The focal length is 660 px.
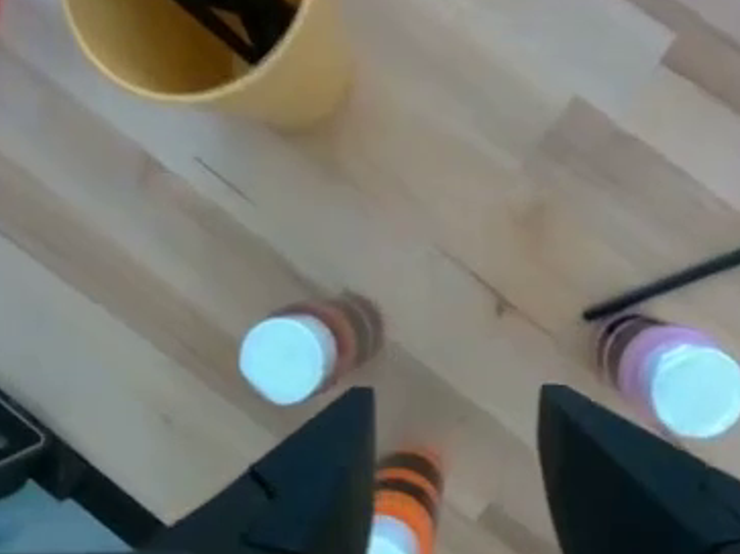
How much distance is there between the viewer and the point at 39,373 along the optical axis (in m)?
0.33

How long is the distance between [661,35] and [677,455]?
0.814 ft

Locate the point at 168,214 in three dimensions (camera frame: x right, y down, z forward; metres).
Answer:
(-0.093, -0.028, 0.316)

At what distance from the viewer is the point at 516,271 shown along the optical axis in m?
0.29

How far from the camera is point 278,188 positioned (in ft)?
1.00

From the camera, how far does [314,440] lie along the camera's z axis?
83 mm

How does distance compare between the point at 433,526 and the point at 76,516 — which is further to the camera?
the point at 76,516

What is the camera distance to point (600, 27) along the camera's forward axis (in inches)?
11.00

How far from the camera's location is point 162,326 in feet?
1.04

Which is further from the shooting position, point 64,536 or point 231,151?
point 64,536

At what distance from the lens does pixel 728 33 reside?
27.0 centimetres

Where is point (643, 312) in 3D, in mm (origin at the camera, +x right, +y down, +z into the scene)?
(117, 15, 277)

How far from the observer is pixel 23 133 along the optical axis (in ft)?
1.08

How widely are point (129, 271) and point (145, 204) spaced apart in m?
0.03

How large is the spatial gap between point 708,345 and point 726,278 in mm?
101

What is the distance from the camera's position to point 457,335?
0.29 m

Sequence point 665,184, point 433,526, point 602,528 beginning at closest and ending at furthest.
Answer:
point 602,528 → point 433,526 → point 665,184

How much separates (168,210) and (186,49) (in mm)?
84

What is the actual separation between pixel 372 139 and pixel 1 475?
0.22m

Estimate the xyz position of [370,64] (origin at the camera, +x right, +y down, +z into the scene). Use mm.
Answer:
(1, -94, 298)

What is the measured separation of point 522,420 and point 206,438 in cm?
14.7

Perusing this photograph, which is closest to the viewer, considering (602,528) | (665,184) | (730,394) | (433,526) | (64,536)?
(602,528)

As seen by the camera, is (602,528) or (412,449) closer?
(602,528)
